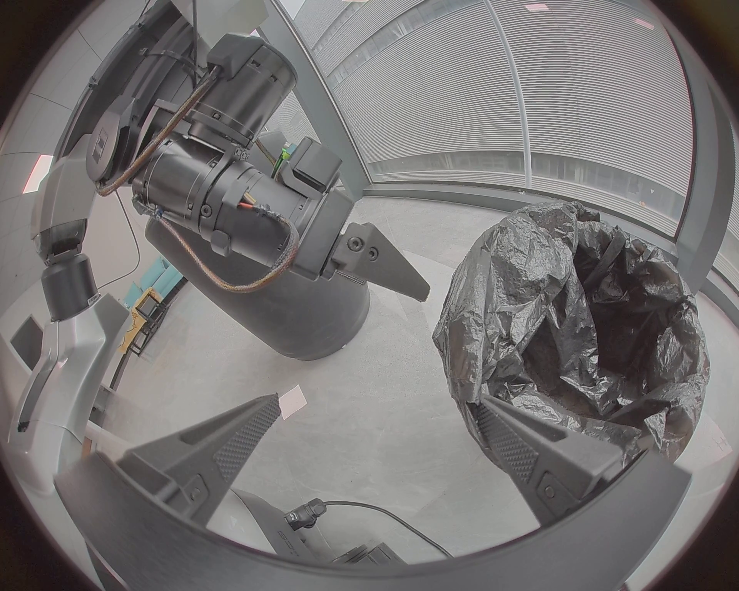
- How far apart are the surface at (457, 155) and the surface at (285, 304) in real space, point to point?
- approx. 81.5 cm
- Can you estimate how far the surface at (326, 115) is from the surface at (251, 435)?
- approx. 132.6 cm
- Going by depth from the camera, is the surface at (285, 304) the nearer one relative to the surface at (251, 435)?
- no
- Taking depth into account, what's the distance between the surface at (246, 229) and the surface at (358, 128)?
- approx. 117.5 cm
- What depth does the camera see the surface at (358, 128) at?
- approx. 89.3 cm
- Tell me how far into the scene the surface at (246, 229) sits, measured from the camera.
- approx. 10.4 cm
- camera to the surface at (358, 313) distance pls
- approx. 45.9 cm
